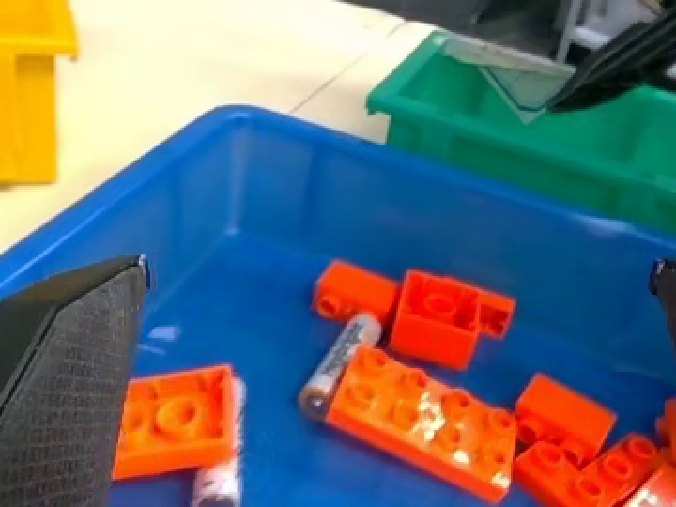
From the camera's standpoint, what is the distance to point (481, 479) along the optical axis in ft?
0.753

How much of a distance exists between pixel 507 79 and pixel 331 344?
18.1 centimetres

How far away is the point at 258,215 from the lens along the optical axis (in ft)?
1.076

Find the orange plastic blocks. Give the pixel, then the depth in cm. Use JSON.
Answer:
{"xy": [421, 415], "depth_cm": 23.9}

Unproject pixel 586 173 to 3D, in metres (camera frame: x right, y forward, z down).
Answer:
(0.100, 0.296, -0.032)

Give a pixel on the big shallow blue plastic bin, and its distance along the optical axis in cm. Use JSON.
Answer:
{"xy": [203, 175], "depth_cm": 29.9}

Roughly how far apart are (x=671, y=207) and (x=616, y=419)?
0.282 ft

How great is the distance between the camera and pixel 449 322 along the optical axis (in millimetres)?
281

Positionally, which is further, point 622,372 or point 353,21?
point 353,21

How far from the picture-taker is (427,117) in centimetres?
30.8

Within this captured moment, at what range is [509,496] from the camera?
0.775 ft

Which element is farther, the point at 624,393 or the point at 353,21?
the point at 353,21

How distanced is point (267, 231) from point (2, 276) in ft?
0.478

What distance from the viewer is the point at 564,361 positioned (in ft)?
0.981

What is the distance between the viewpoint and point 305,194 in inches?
12.53

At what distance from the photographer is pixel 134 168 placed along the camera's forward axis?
0.850 ft

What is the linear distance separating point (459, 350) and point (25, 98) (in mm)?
219

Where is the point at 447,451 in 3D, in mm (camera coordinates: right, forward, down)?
(34, 233, 62)

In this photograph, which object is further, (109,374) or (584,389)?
(584,389)
